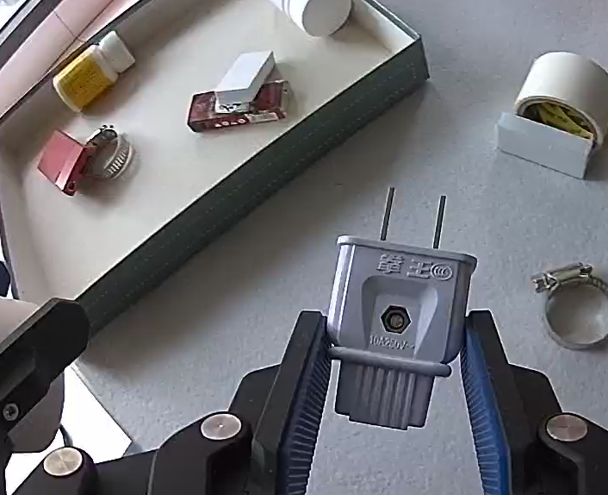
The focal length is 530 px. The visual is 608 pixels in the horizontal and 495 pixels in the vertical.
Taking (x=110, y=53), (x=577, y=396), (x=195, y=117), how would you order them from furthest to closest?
(x=110, y=53), (x=195, y=117), (x=577, y=396)

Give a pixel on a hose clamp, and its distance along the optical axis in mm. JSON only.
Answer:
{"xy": [578, 308], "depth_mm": 221}

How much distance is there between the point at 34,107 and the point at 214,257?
22.4 centimetres

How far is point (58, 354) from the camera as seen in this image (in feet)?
0.454

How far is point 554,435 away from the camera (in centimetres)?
7.2

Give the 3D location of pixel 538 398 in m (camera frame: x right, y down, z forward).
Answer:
(0.039, 0.027, 0.083)

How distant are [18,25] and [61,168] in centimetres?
132.3

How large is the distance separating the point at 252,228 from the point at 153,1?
21.8cm

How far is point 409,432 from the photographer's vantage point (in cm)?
22.9

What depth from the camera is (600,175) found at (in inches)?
9.45

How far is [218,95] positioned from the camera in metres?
0.308

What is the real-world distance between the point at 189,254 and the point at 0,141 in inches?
8.86

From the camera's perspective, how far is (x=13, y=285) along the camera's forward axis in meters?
0.303

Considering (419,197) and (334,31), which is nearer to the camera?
(419,197)

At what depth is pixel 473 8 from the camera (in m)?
0.310

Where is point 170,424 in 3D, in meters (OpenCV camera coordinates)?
(-0.074, 0.095, 0.270)

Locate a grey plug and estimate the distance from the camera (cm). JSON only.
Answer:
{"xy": [397, 334], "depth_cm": 11.6}

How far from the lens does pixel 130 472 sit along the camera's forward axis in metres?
0.079

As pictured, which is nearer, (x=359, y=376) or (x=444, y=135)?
(x=359, y=376)
